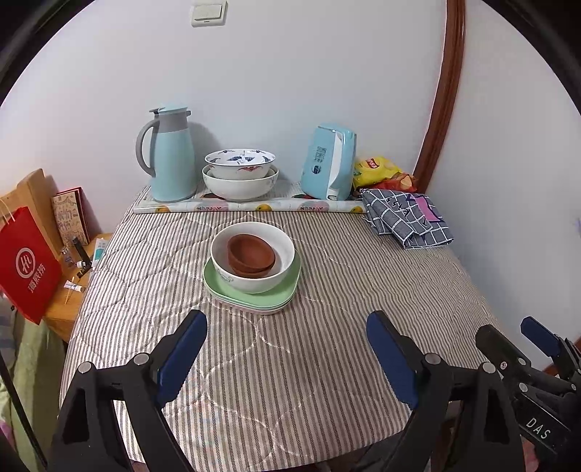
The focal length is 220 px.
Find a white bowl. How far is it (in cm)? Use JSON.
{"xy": [283, 246], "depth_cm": 34.6}
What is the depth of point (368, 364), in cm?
28.0
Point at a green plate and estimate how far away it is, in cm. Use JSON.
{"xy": [267, 300], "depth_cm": 31.7}
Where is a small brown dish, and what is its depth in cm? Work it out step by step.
Position in the image: (251, 256)
Edges: (227, 256), (275, 256)
Apparent span = 275 − 227 = 48 px
Physical span ≈ 7.3 cm
Distance = focal length × physical span ÷ apparent span = 220 × 7.3 ÷ 48 = 33.5 cm
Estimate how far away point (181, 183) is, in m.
0.50
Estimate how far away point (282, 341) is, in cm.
29.5
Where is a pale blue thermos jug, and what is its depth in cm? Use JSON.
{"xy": [172, 163], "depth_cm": 45.3}
